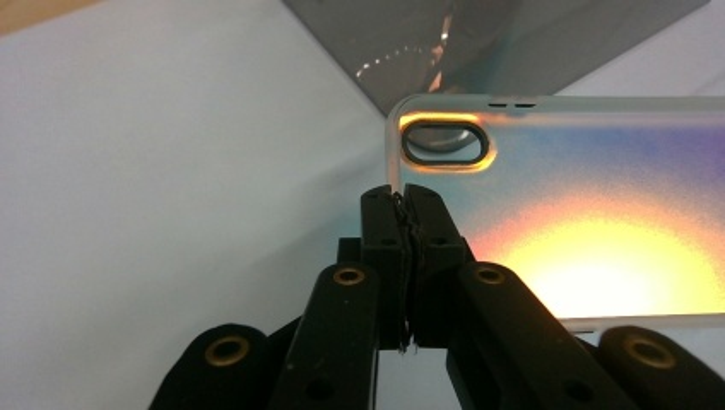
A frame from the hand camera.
Q: closer to camera: pixel x=229, y=357 or the phone case at x=566, y=224?
A: pixel x=229, y=357
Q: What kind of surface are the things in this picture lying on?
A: They are lying on a plain white surface.
Q: How far back from the lens is pixel x=541, y=55?
A: roughly 20.1 cm
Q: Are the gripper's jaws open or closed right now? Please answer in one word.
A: Closed
Q: which one closer to camera, pixel x=144, y=26 or pixel x=400, y=209?
A: pixel x=400, y=209
Q: If I'm looking through this camera, how far away is pixel x=457, y=356?
A: roughly 7.4 cm
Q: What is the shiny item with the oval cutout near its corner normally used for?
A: Protecting a phone
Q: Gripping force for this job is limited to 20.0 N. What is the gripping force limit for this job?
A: 20.0 N
